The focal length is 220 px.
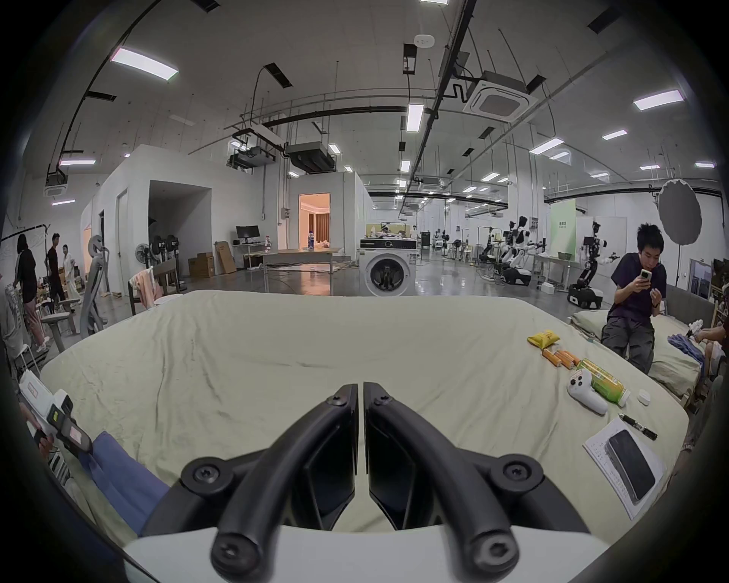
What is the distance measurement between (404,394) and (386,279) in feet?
6.349

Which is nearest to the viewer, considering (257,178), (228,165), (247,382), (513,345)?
(247,382)

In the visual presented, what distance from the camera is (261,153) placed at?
484.3 cm

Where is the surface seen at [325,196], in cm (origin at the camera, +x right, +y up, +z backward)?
(-134.0, 329.3, -684.0)

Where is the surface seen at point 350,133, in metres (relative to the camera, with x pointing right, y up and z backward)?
(-0.554, 6.218, -6.987)

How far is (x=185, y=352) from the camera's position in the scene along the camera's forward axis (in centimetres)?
45.3

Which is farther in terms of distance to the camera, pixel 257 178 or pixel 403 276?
pixel 257 178

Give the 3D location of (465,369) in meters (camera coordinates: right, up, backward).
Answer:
(0.240, -0.183, -0.456)

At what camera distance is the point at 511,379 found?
397mm

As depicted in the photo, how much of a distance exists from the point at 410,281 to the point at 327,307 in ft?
4.747

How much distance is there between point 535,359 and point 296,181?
7.741 metres

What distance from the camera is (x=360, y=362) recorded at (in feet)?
1.640

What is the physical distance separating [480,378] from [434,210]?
792.6 centimetres

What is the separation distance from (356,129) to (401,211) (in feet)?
12.125

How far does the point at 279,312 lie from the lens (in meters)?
0.808

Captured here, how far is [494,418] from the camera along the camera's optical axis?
298mm

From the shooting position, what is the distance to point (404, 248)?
82.71 inches

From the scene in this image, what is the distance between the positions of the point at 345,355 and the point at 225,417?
1.046 feet

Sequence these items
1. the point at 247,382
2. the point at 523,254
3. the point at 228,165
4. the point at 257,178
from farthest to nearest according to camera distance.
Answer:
the point at 257,178
the point at 228,165
the point at 523,254
the point at 247,382

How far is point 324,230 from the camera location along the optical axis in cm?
731.4

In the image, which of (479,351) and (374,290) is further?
(374,290)

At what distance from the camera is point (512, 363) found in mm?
455

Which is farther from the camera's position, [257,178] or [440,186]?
[440,186]
